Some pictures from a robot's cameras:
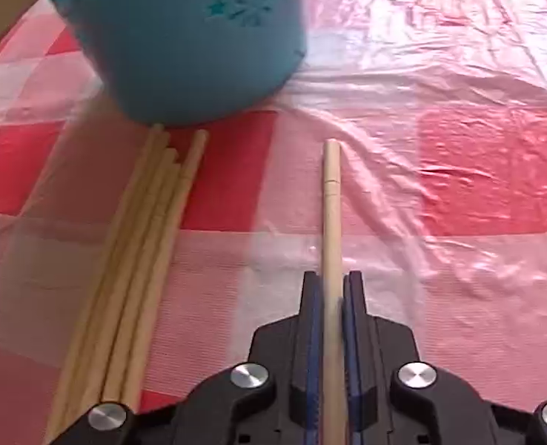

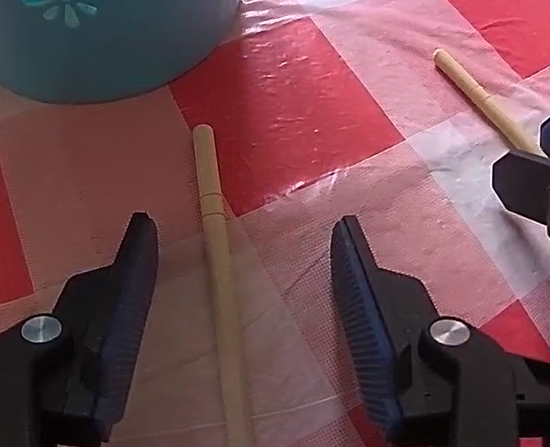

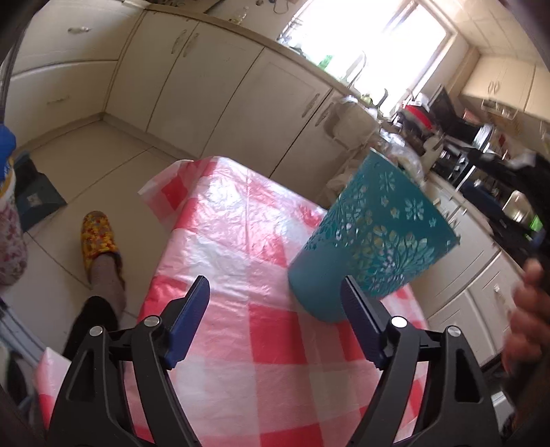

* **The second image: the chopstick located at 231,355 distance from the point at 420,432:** 5.8cm
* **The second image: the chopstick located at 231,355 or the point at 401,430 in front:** The point at 401,430
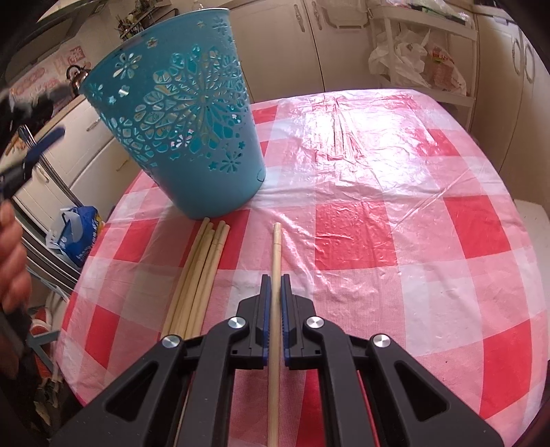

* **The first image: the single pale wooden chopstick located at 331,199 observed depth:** 15.1cm
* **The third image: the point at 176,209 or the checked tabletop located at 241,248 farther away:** The point at 176,209
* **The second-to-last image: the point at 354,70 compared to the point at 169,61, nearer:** The point at 169,61
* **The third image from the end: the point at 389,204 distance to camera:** 14.3cm
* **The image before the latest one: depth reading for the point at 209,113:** 90.7cm
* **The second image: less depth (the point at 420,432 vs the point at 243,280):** The point at 420,432
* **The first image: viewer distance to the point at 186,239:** 15.7cm
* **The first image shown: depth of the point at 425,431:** 7.2cm
